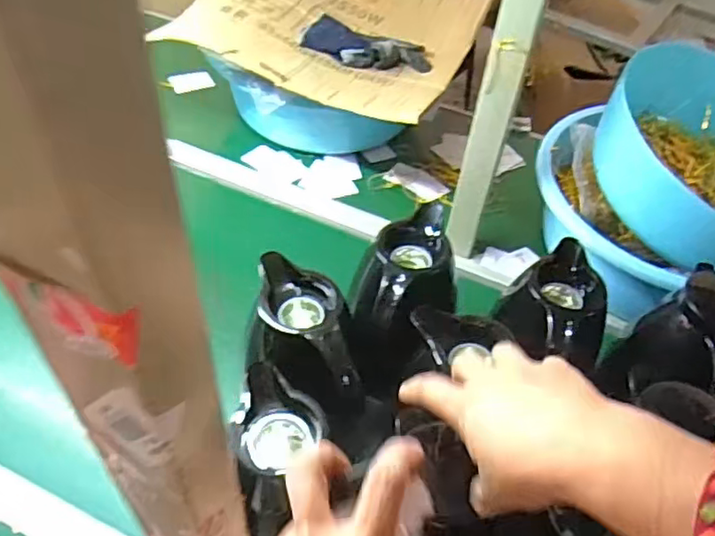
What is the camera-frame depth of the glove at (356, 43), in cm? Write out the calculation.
Edge pixels: (305, 29), (430, 71)
Actual size parallel to the image plane ≈ 19.6 cm
Size in the image = √((430 - 305)² + (71 - 29)²) = 132 px
Focal length ≈ 620 px
Depth = focal length · actual size / size in the image = 620 · 19.6 / 132 = 92.1 cm
